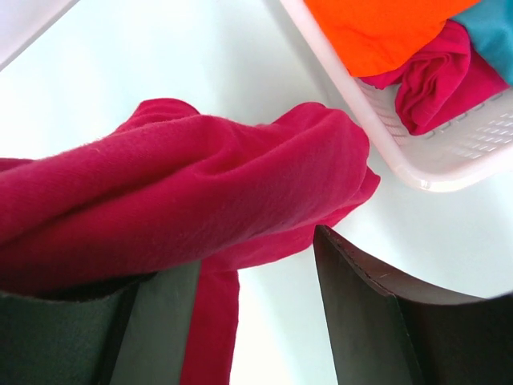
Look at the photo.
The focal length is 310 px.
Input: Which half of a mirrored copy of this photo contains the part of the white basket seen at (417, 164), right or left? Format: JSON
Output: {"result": "left"}
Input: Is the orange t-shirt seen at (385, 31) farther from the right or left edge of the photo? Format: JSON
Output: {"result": "left"}
